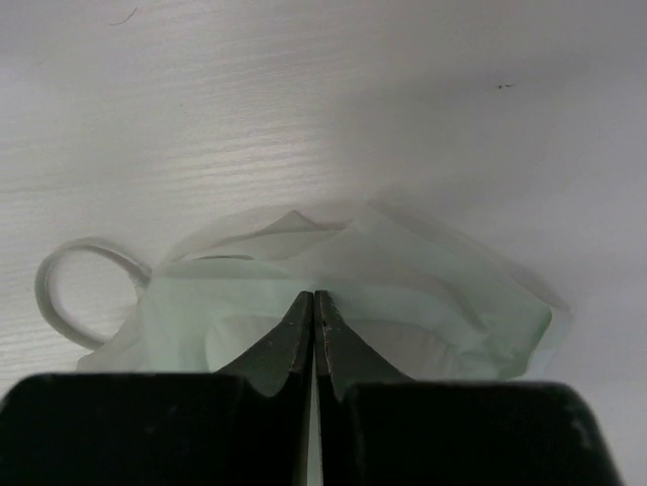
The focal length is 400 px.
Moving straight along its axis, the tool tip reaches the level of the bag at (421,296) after 0.7 centimeters.
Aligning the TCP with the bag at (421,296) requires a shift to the right.
